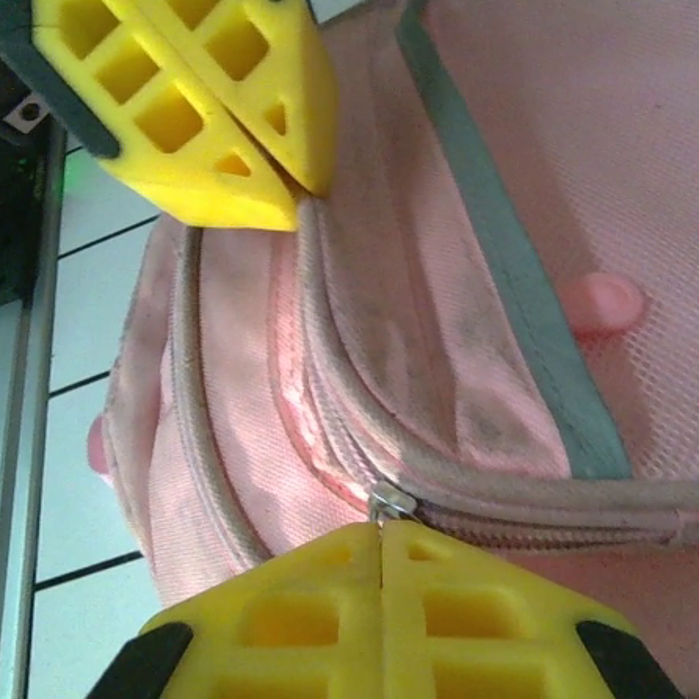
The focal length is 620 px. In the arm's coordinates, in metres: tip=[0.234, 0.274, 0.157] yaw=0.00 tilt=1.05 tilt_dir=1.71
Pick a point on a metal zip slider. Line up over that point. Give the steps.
Metal zip slider: at (391, 503)
Going straight down, the gripper lands at: (482, 650)
Offset right in the image ≈ 0.001 m
Offset up in the image ≈ 0.010 m
Image right, in the arm's axes = (cos(yaw), sin(yaw)) = (cos(0.00), sin(0.00)) = (1.000, 0.000)
Image up, in the arm's axes = (-sin(yaw), cos(yaw)) = (0.000, 1.000)
Move = offset right × image right + offset up × image up = 0.001 × (1.000, 0.000) + 0.010 × (0.000, 1.000) = (0.001, 0.010) m
New position = tip + move = (0.234, 0.274) + (0.001, 0.010) = (0.235, 0.284) m
Length of the move = √(0.001² + 0.010²) = 0.010 m
Already lined up (within 0.02 m)? 0.010 < 0.02, so yes
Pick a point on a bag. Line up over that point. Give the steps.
Bag: at (314, 361)
Going straight down, the gripper lands at: (482, 650)
Offset right in the image ≈ -0.010 m
Offset up in the image ≈ 0.034 m
Image right, in the arm's axes = (cos(yaw), sin(yaw)) = (cos(0.00), sin(0.00)) = (1.000, 0.000)
Image up, in the arm's axes = (-sin(yaw), cos(yaw)) = (0.000, 1.000)
Move = offset right × image right + offset up × image up = -0.010 × (1.000, 0.000) + 0.034 × (0.000, 1.000) = (-0.010, 0.034) m
New position = tip + move = (0.234, 0.274) + (-0.010, 0.034) = (0.224, 0.308) m
Length of the move = √((-0.010)² + 0.034²) = 0.035 m
Already lined up (within 0.02 m)? 0.035 ≥ 0.02, so no
